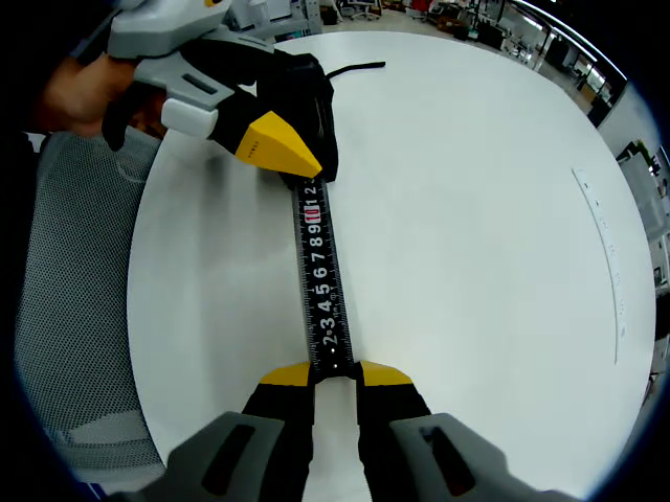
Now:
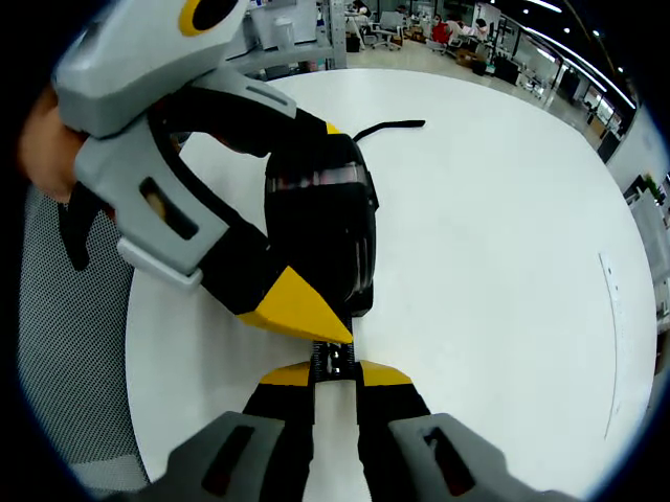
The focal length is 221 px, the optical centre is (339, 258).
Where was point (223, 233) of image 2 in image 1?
[231, 94]
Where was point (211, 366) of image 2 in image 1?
[207, 248]
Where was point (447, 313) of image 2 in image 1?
[409, 179]
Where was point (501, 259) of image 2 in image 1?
[457, 147]
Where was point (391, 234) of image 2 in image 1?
[355, 131]
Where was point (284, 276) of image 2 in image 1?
[267, 114]
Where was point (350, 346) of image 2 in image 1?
[323, 193]
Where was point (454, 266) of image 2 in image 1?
[412, 148]
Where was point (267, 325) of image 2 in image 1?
[255, 143]
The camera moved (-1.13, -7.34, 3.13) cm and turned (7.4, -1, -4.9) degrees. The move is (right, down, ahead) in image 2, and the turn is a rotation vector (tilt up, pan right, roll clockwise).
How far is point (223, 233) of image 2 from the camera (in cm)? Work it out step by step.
Match in image 1: (231, 94)
Lens distortion: too large to triangulate
Estimated depth ≈ 6.5 cm
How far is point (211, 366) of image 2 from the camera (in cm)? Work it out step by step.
Match in image 1: (207, 248)
Lens distortion: too large to triangulate
Estimated depth ≈ 12.5 cm
